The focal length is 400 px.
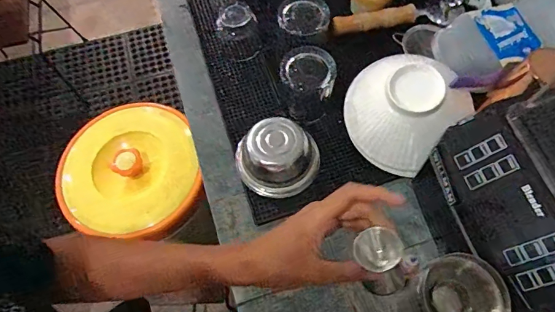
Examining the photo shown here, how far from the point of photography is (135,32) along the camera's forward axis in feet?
6.526

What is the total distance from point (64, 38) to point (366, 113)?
1.836 m

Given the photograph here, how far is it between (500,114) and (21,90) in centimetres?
207.9

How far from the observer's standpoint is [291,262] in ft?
1.136

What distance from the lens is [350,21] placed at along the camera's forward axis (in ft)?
2.278

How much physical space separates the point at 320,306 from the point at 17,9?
4.894 feet

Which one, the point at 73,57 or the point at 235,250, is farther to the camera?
the point at 73,57

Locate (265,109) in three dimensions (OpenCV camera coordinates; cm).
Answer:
(-1.9, -7.5, 64.4)

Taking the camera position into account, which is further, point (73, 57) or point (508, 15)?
point (73, 57)

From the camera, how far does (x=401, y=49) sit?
0.675 meters

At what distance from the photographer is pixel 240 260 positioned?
36.6 centimetres

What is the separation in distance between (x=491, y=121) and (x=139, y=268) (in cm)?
39.9

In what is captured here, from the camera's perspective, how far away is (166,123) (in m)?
0.855

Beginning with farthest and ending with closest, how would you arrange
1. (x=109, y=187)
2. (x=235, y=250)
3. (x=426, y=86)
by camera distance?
(x=109, y=187) → (x=426, y=86) → (x=235, y=250)

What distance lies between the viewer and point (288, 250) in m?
0.347

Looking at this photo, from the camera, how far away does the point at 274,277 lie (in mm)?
354

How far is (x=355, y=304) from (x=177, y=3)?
2.081 ft

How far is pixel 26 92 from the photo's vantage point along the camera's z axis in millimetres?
1892

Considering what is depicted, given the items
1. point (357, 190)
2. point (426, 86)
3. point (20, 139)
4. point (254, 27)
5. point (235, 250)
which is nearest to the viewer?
point (357, 190)

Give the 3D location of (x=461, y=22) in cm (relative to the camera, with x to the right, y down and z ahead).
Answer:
(29.9, -21.7, 64.8)

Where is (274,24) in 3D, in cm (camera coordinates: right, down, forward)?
(-0.4, -21.0, 63.4)

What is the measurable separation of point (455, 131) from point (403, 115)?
0.117 meters

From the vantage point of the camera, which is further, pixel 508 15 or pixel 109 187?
pixel 109 187
